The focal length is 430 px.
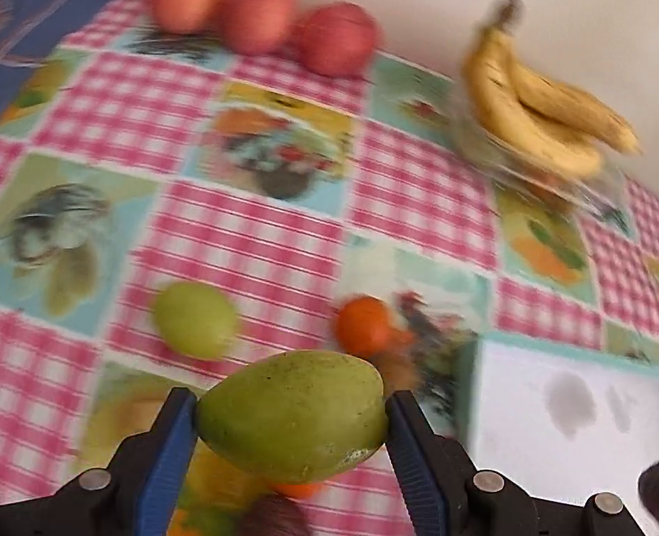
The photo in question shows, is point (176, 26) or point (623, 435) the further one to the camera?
point (176, 26)

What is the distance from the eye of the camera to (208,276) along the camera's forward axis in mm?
252

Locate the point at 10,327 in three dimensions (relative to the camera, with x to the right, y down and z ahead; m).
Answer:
(-0.186, 0.034, 0.198)

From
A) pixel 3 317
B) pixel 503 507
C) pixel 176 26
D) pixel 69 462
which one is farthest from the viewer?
pixel 176 26

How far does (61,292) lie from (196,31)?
0.940ft

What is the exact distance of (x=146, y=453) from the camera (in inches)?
2.98

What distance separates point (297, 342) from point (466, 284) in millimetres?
134

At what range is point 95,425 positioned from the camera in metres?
0.193

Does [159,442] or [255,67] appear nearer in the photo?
[159,442]

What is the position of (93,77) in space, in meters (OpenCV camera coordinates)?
(-0.195, -0.165, 0.298)

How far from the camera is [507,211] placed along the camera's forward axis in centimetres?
35.3

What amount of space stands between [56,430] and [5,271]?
10.8cm

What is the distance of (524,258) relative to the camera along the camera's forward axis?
0.330m

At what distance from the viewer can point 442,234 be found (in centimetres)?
31.3

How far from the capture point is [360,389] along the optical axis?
106 millimetres

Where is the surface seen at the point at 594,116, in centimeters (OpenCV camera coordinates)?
(25.3, -14.3, 33.0)

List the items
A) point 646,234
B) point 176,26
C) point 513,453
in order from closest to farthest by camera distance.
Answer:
point 513,453, point 176,26, point 646,234

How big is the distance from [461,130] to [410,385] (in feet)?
0.717

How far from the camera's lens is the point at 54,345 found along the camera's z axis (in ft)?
0.668

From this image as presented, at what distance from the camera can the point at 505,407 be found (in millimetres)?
265

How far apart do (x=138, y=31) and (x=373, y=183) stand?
0.281m

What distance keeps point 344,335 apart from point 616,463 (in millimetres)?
265

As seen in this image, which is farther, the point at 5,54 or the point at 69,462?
the point at 5,54
